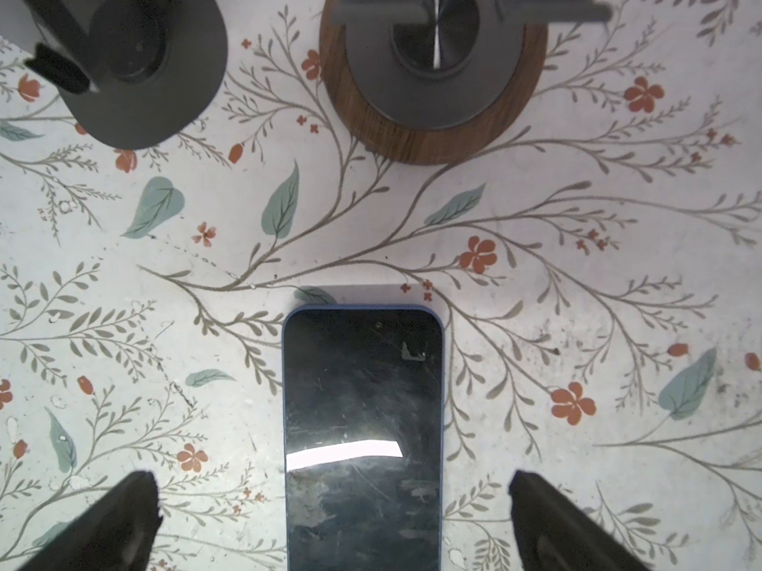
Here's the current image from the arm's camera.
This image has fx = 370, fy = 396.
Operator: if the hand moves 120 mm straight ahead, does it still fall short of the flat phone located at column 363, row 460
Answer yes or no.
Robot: no
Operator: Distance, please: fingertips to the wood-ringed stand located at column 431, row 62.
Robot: Distance is 151 mm.
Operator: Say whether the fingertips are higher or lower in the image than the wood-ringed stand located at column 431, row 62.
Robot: In the image, the fingertips appear lower than the wood-ringed stand located at column 431, row 62.
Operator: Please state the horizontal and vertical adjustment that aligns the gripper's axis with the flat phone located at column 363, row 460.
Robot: Go 12 mm right and 54 mm down.
